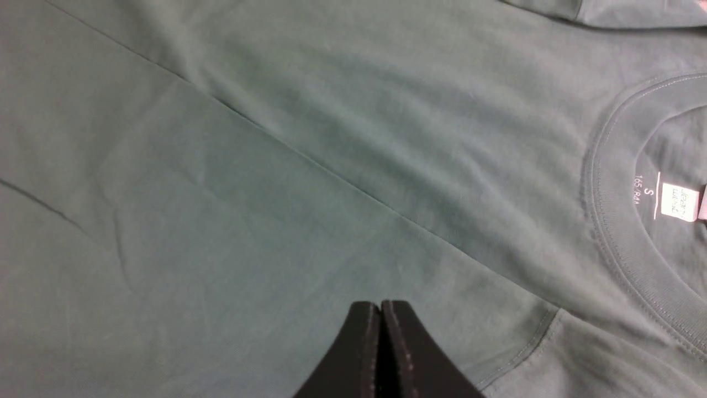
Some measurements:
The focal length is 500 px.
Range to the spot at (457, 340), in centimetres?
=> about 25.1 centimetres
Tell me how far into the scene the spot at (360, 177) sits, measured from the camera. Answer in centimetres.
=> about 28.4 centimetres
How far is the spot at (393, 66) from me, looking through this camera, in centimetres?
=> about 31.2 centimetres
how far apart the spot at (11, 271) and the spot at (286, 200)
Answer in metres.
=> about 0.145 metres
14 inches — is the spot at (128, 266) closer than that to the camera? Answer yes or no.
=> yes
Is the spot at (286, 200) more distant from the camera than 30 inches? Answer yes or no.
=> no
